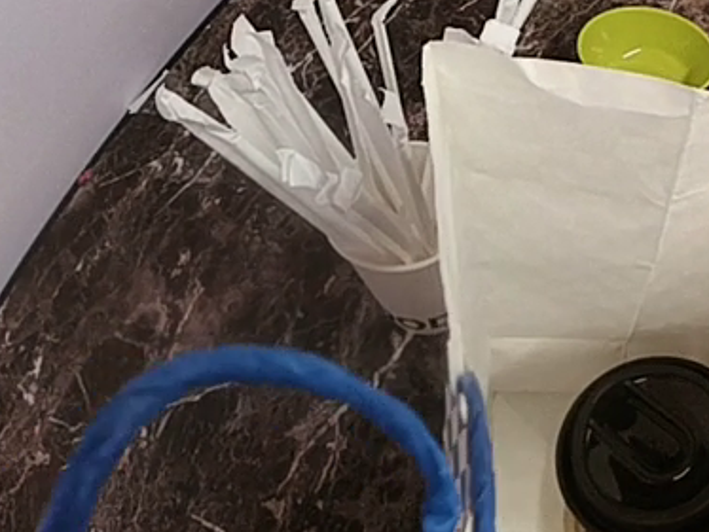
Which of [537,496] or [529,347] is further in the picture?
[537,496]

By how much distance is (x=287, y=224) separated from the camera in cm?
51.0

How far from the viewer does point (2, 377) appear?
509 mm

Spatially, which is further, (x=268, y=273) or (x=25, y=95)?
(x=25, y=95)

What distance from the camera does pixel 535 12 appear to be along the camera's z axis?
1.885 feet

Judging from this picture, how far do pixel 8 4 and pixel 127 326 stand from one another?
0.31 meters

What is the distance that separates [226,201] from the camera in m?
0.54

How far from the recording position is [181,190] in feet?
1.84

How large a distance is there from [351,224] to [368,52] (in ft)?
1.08

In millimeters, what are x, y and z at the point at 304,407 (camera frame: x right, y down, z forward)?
(-34, 94, 427)

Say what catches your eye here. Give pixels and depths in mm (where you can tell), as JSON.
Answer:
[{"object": "blue handle", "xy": [232, 372]}, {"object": "white-lined paper bag", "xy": [582, 212], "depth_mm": 208}]

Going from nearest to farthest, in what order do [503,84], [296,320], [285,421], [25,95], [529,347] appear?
[503,84] < [529,347] < [285,421] < [296,320] < [25,95]

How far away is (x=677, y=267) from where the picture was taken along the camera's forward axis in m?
0.23

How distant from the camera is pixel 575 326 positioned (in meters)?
0.29

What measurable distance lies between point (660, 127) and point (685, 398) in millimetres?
129

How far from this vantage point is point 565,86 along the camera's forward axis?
0.533 ft

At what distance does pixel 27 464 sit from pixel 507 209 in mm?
434

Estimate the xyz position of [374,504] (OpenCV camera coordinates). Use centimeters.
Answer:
(1.1, 14.7, 38.2)
